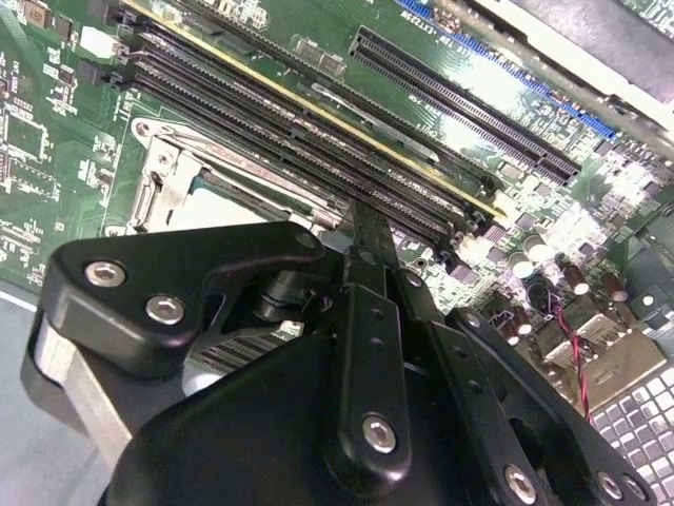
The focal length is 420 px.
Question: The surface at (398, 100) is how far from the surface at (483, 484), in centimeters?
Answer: Somewhere around 12 cm.

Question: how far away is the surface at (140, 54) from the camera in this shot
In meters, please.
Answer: 0.14 m or so.

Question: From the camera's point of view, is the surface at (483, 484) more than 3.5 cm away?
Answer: yes

